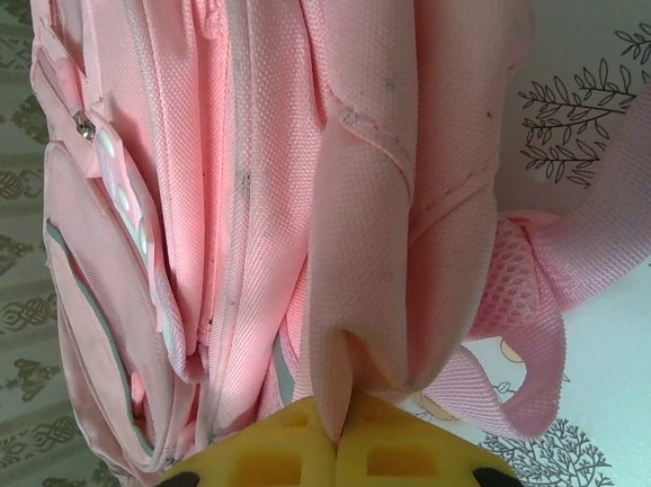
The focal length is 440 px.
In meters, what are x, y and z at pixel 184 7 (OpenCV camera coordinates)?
(-0.039, -0.066, 0.123)

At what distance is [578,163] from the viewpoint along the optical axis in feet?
0.413

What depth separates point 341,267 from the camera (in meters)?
0.081

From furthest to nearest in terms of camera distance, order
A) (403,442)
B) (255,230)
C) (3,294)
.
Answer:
(3,294) → (255,230) → (403,442)

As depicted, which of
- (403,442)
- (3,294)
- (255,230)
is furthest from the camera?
(3,294)

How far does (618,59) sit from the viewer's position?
11.5 cm

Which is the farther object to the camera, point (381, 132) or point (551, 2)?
point (551, 2)

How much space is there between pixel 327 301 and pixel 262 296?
53 mm

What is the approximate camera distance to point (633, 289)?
0.121 meters

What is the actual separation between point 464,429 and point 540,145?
0.109 meters

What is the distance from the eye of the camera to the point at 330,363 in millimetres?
79

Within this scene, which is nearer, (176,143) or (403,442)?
(403,442)

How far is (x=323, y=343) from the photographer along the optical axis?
0.080 metres

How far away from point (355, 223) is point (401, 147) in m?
0.018

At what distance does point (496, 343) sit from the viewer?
15.5 centimetres

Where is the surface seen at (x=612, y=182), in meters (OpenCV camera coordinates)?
(0.073, -0.016, 0.111)

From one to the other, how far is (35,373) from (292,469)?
0.534 metres

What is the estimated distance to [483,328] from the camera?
0.122 meters

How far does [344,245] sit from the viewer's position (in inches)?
3.22

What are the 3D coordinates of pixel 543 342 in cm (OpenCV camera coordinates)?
(6.1, 2.8, 12.1)

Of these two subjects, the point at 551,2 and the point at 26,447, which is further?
the point at 26,447

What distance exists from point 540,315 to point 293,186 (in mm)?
76

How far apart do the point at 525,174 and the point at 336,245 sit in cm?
8.5
